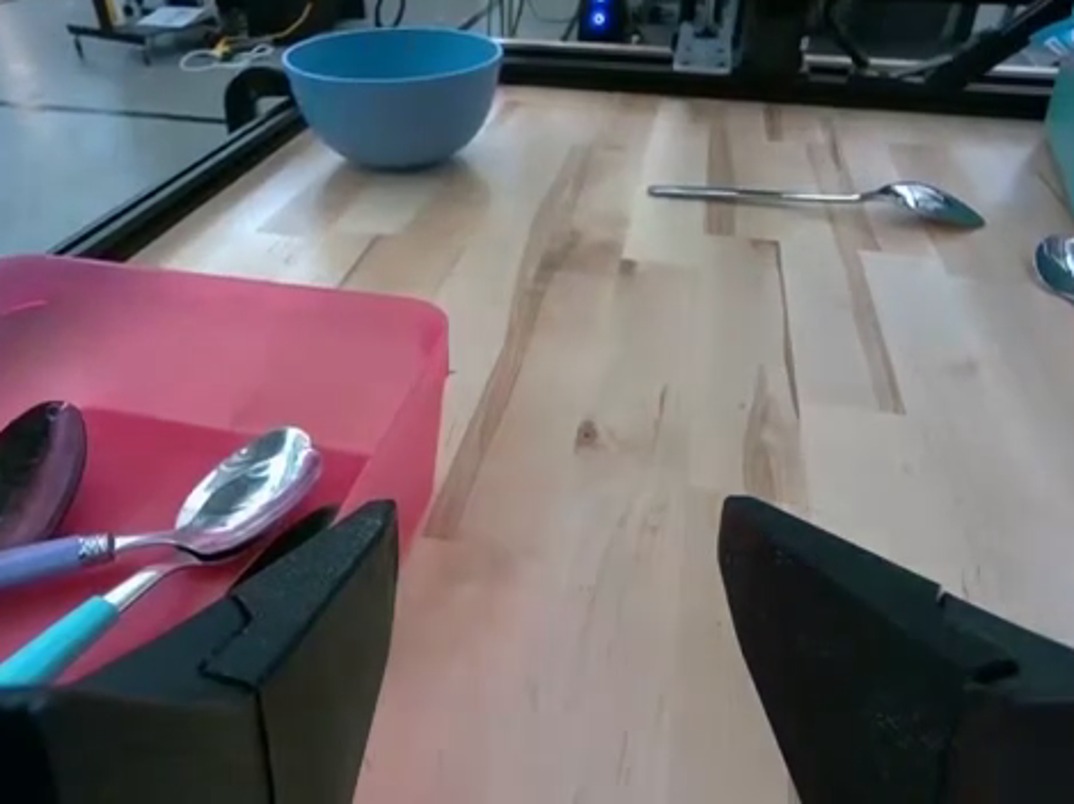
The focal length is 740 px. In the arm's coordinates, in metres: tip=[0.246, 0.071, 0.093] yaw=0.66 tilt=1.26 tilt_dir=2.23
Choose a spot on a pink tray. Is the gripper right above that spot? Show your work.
Pink tray: pixel (99, 358)
Spot straight below the gripper: below the picture
Gap right in the picture ~ -0.171 m
Gap up in the picture ~ 0.171 m
Picture right, in the arm's axes = (cos(yaw), sin(yaw)) = (cos(0.66), sin(0.66)) = (0.790, 0.613)
Picture up, in the arm's axes = (-sin(yaw), cos(yaw)) = (-0.613, 0.790)
Move = gap right * picture right + gap up * picture up = -0.171 * (0.790, 0.613) + 0.171 * (-0.613, 0.790) = (-0.240, 0.030) m
Target = tip + move = (0.246, 0.071) + (-0.240, 0.030) = (0.006, 0.101) m
Distance to move = sqrt((-0.240)**2 + 0.030**2) = 0.242 m
Lined up (within 0.02 m)? 0.242 >= 0.02, so no
